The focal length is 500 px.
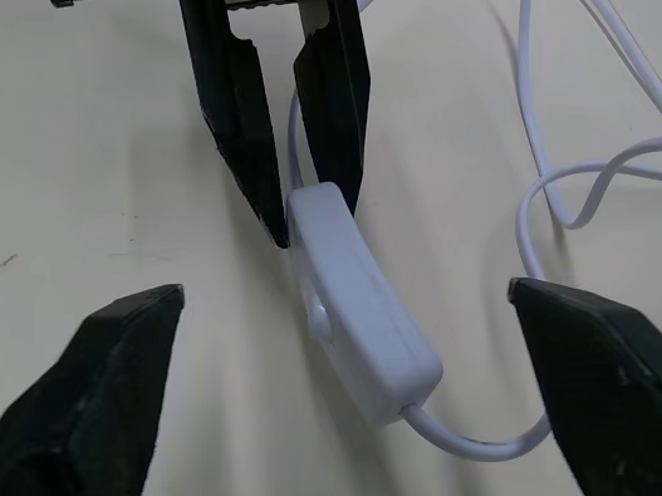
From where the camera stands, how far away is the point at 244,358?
6.81 inches

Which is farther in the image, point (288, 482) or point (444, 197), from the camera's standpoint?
point (444, 197)

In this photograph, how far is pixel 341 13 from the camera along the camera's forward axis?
133 mm

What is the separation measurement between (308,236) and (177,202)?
0.345ft

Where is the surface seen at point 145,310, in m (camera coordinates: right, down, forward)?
(-0.031, 0.010, 0.080)

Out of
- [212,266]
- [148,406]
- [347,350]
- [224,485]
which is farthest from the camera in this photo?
[212,266]

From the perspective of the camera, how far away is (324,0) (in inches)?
5.31

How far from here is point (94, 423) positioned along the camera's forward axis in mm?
60

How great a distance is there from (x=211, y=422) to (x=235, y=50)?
11.4 centimetres

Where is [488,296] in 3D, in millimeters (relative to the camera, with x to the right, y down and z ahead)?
(64, 20, 206)

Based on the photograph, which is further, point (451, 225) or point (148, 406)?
point (451, 225)

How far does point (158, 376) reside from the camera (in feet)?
0.272

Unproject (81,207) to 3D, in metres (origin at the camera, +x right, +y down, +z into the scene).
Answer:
(-0.099, -0.016, 0.189)

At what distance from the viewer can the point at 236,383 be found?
168 millimetres

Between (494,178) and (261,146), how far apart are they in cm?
15.0

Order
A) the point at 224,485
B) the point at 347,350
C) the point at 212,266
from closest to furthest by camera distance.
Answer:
the point at 347,350, the point at 224,485, the point at 212,266

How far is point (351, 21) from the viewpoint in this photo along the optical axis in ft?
0.437

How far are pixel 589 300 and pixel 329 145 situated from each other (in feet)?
0.252

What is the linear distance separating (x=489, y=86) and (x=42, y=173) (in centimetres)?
22.4

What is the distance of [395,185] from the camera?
225 millimetres

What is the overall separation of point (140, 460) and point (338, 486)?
0.335 feet

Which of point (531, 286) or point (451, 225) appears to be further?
point (451, 225)

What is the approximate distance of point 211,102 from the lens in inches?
4.76
